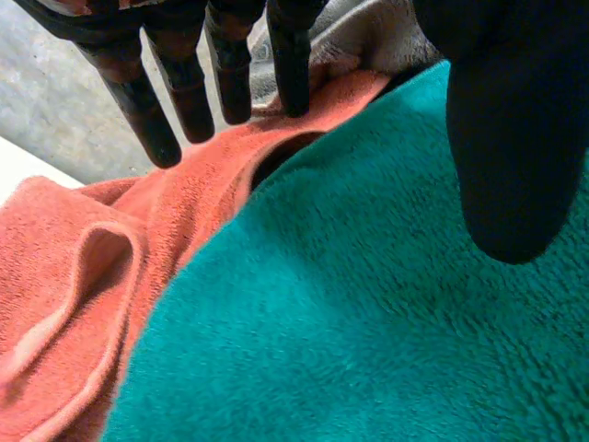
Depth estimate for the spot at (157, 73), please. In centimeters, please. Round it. 50
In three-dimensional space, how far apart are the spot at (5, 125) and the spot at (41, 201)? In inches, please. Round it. 15
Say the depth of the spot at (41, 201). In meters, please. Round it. 0.23
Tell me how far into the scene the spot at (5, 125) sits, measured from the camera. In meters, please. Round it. 0.49
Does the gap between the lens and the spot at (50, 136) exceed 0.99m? no
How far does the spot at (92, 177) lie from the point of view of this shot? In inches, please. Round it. 21
